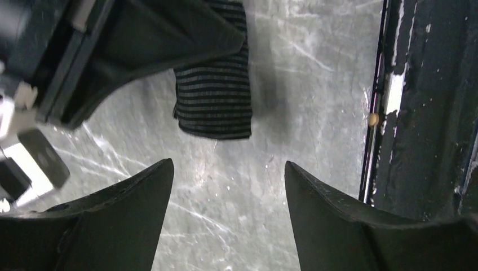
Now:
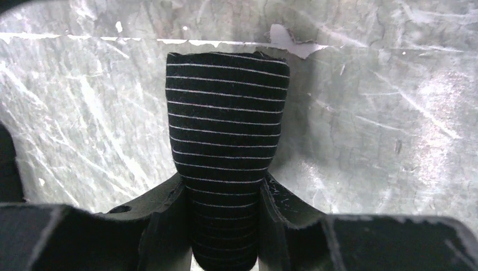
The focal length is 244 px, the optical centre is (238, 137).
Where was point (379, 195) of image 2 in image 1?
[295, 122]
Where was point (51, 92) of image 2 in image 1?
hidden
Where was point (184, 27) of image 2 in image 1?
hidden
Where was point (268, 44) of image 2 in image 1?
hidden
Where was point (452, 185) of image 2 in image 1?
[336, 104]
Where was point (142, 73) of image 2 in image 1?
hidden
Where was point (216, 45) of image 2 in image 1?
hidden
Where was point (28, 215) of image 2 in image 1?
on the gripper
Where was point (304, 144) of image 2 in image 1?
hidden
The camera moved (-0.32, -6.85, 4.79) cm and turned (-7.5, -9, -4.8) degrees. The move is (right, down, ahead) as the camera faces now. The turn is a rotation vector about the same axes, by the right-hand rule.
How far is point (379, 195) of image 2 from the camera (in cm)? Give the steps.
In image 1: (295, 122)
Lens distortion: small
Corrected for the turn = (295, 122) rotated by (7.5, 9, 4.8) degrees = (341, 95)
Disparity in y = 95 - 195 = -100 px
Pixels from centre = 95 - 137 = -42 px
Depth = (focal length * move down - pixels from centre * move ahead) / disparity = (244 * (-6.85) - (-42) * 4.79) / (-100) = (-1671.4 - (-201.18)) / (-100) = -1470.22 / (-100) = 14.7 cm
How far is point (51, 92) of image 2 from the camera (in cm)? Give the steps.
In image 1: hidden, so can't triangulate
Depth by eye ≈ 24.8 cm
